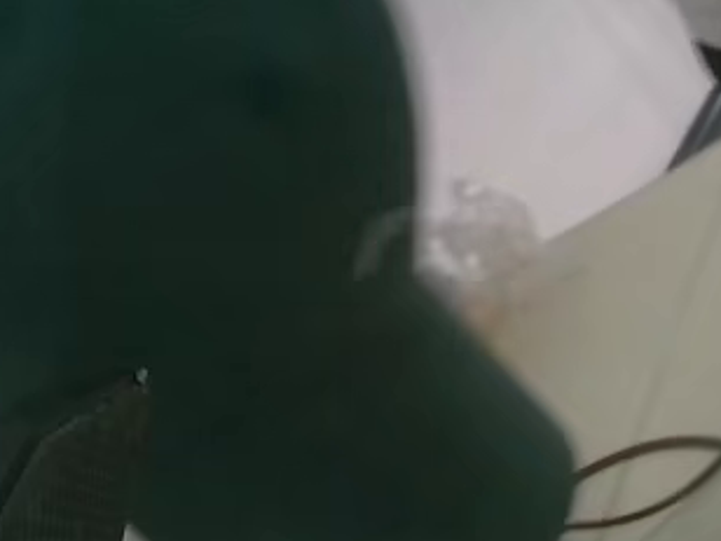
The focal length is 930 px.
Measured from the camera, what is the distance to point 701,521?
29.5 cm

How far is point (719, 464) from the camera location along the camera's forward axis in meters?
0.312

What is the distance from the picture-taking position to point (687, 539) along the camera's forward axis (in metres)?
0.293

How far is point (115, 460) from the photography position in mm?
91

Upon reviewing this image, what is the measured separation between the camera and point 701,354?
0.386 meters

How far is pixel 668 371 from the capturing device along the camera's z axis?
0.399m

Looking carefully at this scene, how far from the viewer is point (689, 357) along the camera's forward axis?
0.394m

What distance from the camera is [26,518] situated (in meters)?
0.070
